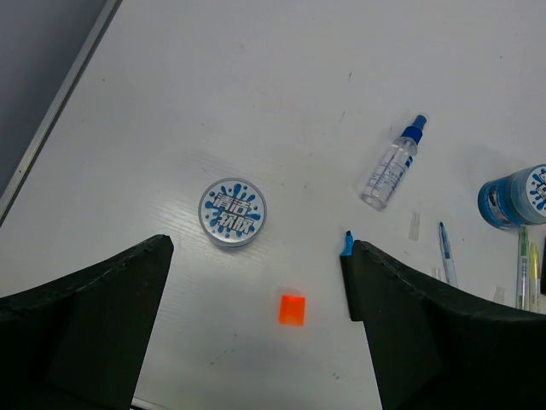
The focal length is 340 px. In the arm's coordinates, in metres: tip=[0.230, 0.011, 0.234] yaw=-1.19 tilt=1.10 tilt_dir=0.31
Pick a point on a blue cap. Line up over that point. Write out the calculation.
Blue cap: at (414, 131)
Where the gripper would land: (238, 265)
Gap right in the image ≈ 0.204 m
Gap up in the image ≈ 0.160 m
Image right, in the arm's axes = (cos(yaw), sin(yaw)) = (cos(-1.19), sin(-1.19)) = (0.372, -0.928)
Image up, in the arm's axes = (-sin(yaw), cos(yaw)) = (0.928, 0.372)
Move = gap right * image right + gap up * image up = 0.204 * (0.372, -0.928) + 0.160 * (0.928, 0.372) = (0.224, -0.130) m
Target = tip + move = (0.230, 0.011) + (0.224, -0.130) = (0.454, -0.119) m
Distance to move = sqrt(0.224^2 + (-0.130)^2) = 0.259 m
Already lined up (within 0.02 m)? 0.259 >= 0.02, so no
